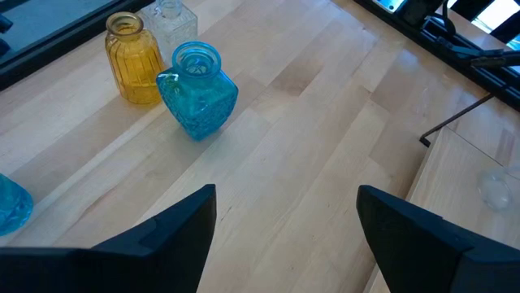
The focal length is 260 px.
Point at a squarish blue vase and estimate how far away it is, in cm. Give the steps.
Position in the image: (197, 91)
Opposite edges: (167, 106), (224, 72)
Apparent span = sqrt((224 - 167)**2 + (106 - 72)**2) = 66 px
Physical span ~ 7.5 cm
Depth = focal length * physical span / apparent span = 260 * 7.5 / 66 = 29.5 cm
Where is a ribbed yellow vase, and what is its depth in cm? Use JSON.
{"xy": [132, 59], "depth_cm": 29.2}
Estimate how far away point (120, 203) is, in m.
0.30
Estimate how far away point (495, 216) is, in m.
0.35
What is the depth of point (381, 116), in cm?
44.0
